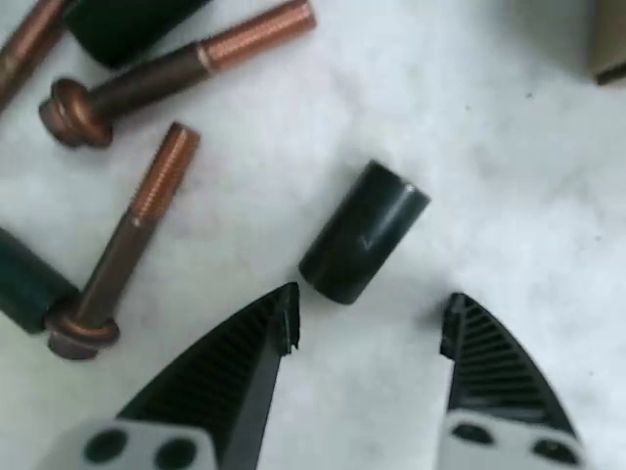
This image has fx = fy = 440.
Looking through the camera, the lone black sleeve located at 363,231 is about 11.7 centimeters away.
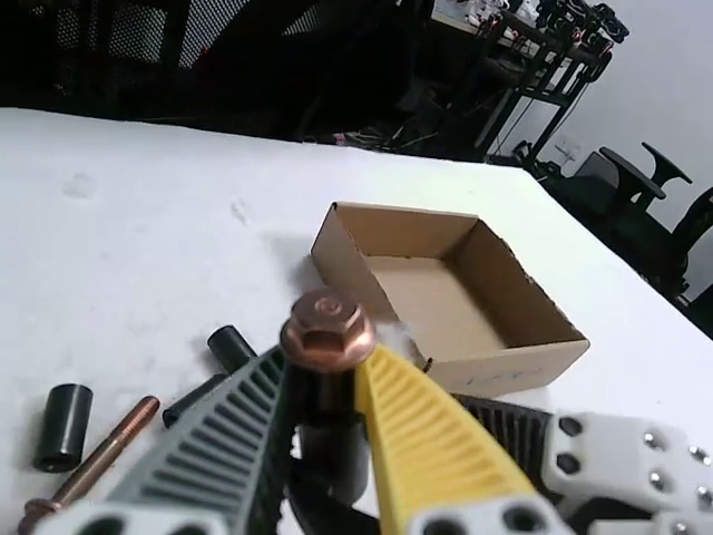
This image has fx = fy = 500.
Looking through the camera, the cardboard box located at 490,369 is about 30.7 centimeters away.
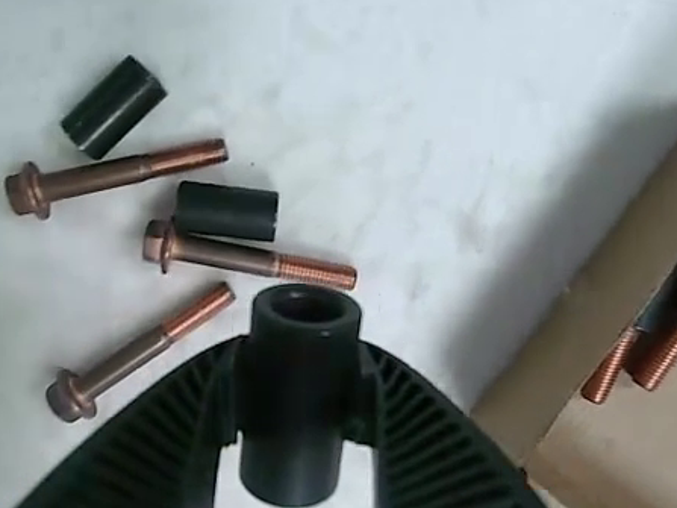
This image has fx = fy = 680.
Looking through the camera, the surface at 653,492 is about 26.5 centimeters away.
